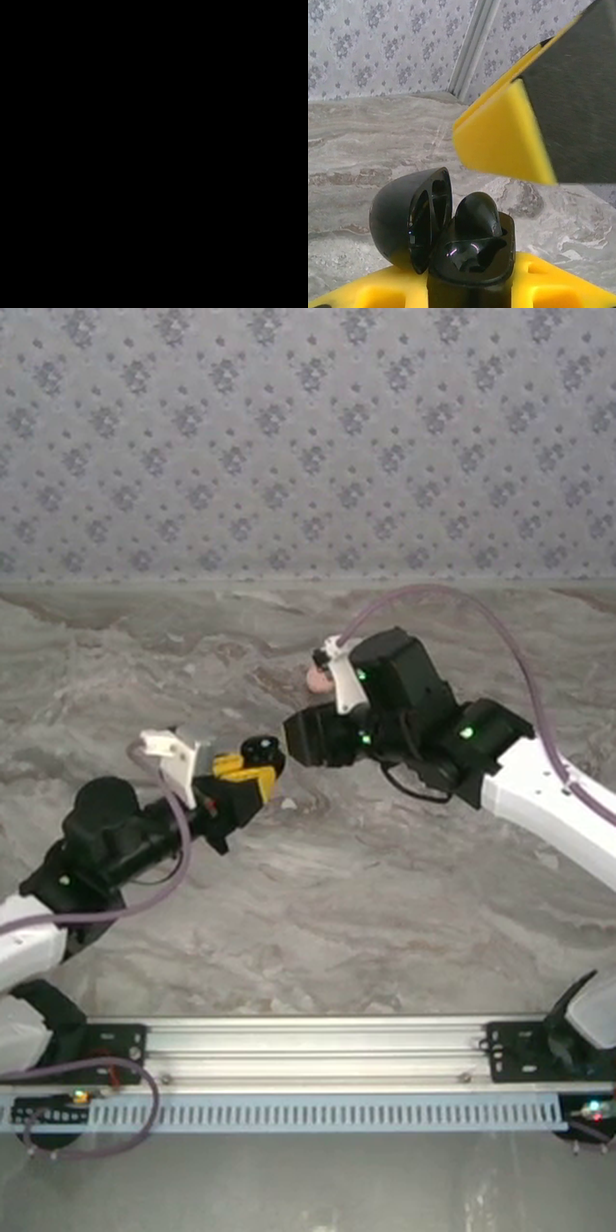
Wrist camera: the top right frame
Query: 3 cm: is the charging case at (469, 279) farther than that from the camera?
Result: yes
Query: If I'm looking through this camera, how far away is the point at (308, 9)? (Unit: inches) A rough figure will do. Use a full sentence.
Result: The camera is separated from the point at (308, 9) by 20 in.
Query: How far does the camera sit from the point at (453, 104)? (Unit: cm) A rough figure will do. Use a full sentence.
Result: In this image, the depth of the point at (453, 104) is roughly 79 cm.
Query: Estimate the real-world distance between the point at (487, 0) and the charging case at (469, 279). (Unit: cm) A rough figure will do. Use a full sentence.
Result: The point at (487, 0) and the charging case at (469, 279) sit about 84 cm from each other.
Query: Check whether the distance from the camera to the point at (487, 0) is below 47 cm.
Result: no
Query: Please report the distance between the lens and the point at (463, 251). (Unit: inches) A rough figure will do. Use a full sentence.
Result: Looking through the camera, the point at (463, 251) is about 3 in away.
